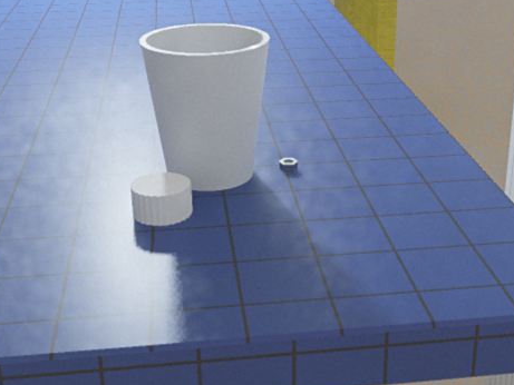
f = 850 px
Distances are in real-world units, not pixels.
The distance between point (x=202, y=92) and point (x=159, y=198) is 6.0 cm.
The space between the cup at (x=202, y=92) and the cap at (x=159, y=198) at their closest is 1.4 cm.
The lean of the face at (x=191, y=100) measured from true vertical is 8 degrees.
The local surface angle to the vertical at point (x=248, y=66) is 8 degrees.
